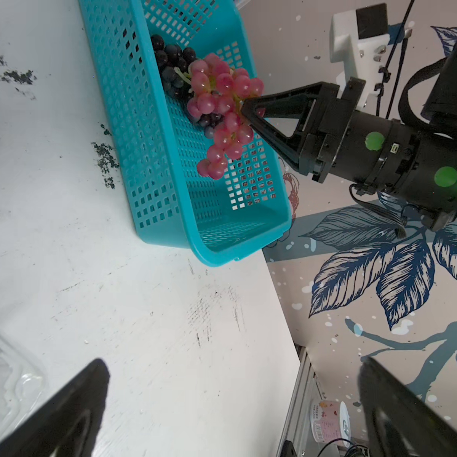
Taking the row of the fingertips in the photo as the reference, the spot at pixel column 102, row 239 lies above it.
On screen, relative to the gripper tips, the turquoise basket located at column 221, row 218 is higher.
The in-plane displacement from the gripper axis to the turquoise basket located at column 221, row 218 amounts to 0.016 m left and 0.099 m down.
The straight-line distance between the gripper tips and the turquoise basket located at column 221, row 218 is 0.341 m.
